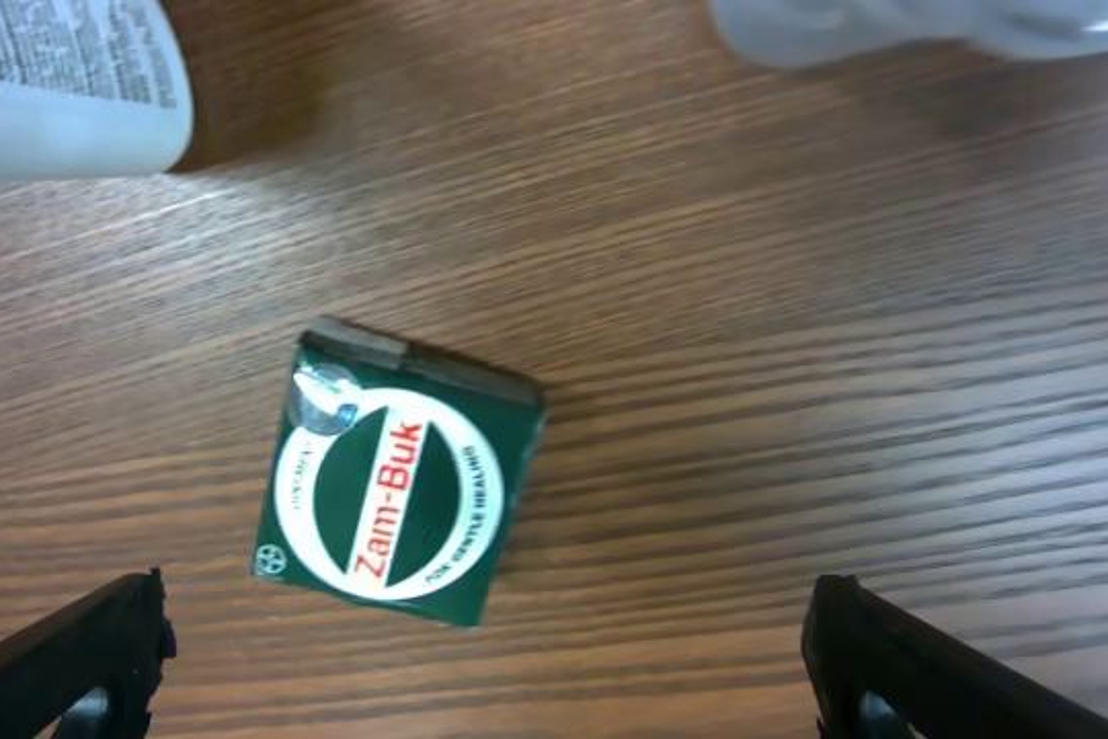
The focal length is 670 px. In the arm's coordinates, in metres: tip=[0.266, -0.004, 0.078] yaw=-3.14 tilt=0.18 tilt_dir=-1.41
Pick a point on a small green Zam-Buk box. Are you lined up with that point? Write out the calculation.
Small green Zam-Buk box: pixel (403, 499)
Spot straight below the gripper: (493, 439)
Gap right in the image ≈ -0.021 m
Gap up in the image ≈ -0.015 m
Image right, in the arm's axes = (cos(yaw), sin(yaw)) = (cos(-3.14), sin(-3.14)) = (-1.000, -0.002)
Image up, in the arm's axes = (-sin(yaw), cos(yaw)) = (0.002, -1.000)
Move = gap right · image right + gap up · image up = -0.021 · (-1.000, -0.002) + (-0.015) · (0.002, -1.000) = (0.021, 0.015) m
Target = tip + move = (0.266, -0.004) + (0.021, 0.015) = (0.287, 0.011) m
Length of the move = √(0.021² + 0.015²) = 0.026 m
Lined up (within 0.02 m)? 0.026 ≥ 0.02, so no
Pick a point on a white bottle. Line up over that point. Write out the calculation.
White bottle: pixel (19, 85)
Spot straight below the gripper: (493, 439)
Gap right in the image ≈ -0.071 m
Gap up in the image ≈ 0.072 m
Image right, in the arm's axes = (cos(yaw), sin(yaw)) = (cos(-3.14), sin(-3.14)) = (-1.000, -0.002)
Image up, in the arm's axes = (-sin(yaw), cos(yaw)) = (0.002, -1.000)
Move = gap right · image right + gap up · image up = -0.071 · (-1.000, -0.002) + 0.072 · (0.002, -1.000) = (0.071, -0.072) m
Target = tip + move = (0.266, -0.004) + (0.071, -0.072) = (0.337, -0.076) m
Length of the move = √(0.071² + (-0.072)²) = 0.101 m
Lined up already (within 0.02 m)? 0.101 ≥ 0.02, so no
